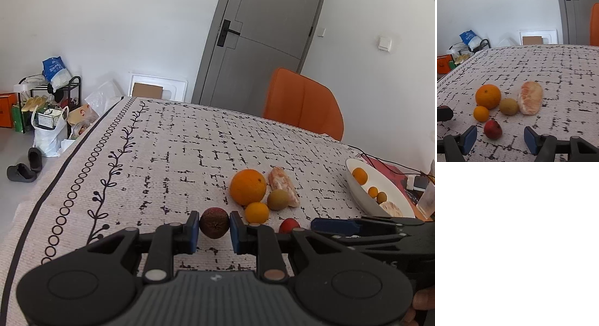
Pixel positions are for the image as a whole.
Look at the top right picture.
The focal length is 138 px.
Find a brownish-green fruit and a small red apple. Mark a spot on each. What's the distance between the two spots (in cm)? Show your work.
Brownish-green fruit: at (508, 106), depth ≈ 19.8 cm
Small red apple: at (492, 129), depth ≈ 16.9 cm
Difference across the image ≈ 3.5 cm
Depth difference = 19.8 − 16.9 = 2.9 cm
Distance = √(difference across the image² + depth difference²) = √(3.5² + 2.9²) = 4.5 cm
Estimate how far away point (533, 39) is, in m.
1.517
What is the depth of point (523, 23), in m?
1.496
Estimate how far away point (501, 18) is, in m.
1.563
